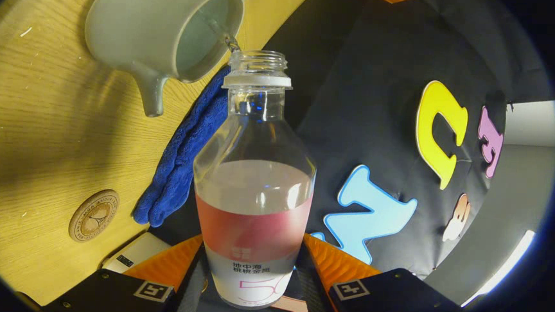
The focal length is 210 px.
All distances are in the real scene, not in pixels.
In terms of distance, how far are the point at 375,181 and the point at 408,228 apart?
0.252 meters

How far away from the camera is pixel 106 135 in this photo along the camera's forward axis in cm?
12.3

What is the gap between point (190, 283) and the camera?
0.235 ft

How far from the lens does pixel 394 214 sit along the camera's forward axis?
0.462 meters

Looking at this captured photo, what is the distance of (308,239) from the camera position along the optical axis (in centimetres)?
12.2

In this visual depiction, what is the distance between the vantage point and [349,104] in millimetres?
414

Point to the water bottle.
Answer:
(255,180)

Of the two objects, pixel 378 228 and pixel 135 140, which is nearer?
pixel 135 140

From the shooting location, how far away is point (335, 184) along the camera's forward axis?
0.427 meters

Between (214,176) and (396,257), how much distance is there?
70.8 centimetres

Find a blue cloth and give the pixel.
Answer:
(178, 161)

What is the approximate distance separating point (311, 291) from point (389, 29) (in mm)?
676

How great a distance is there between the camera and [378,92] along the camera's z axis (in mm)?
420

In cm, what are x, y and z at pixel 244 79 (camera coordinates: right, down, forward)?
(-1.1, -3.1, 6.8)

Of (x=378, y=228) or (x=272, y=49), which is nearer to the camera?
(x=272, y=49)

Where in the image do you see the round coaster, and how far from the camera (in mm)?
(94, 215), 140 mm

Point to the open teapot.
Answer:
(166,29)

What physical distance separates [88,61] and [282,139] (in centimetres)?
12.2

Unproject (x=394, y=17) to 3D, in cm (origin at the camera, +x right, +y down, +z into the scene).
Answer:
(39.7, -48.0, 41.9)

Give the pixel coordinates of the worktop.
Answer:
(31, 122)

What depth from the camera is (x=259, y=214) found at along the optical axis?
0.233 ft

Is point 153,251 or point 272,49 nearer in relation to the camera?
point 153,251
